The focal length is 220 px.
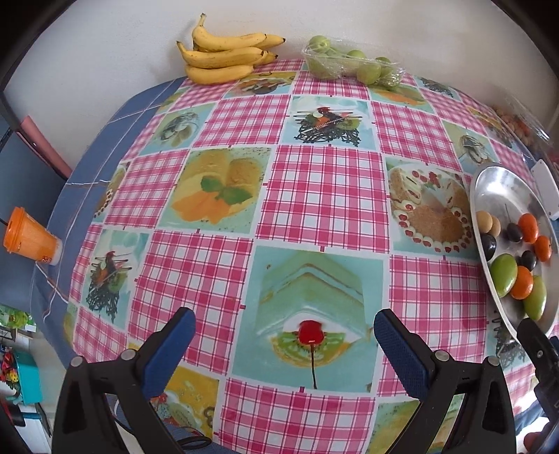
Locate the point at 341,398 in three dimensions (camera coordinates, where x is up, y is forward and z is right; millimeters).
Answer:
(-122, 135, 46)

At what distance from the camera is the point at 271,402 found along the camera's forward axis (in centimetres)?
14.0

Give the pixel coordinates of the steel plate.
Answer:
(500, 185)

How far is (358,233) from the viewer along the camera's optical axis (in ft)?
0.62

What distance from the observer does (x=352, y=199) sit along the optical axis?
0.20 m

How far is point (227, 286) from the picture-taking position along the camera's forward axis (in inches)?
7.21

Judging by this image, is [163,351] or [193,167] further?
[193,167]

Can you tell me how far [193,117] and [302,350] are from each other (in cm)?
37.4

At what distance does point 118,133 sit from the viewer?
0.35 m

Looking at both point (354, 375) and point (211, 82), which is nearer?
point (354, 375)

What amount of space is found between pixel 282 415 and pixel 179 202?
0.24 metres

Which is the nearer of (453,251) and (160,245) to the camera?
(453,251)

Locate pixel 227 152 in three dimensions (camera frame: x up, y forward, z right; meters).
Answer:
(0.118, 0.246, -0.070)

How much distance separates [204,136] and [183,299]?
228 mm

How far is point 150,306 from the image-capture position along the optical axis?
0.599 feet

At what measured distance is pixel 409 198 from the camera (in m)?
0.20

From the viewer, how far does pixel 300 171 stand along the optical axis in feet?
0.73

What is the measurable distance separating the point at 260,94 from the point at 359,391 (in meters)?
0.42
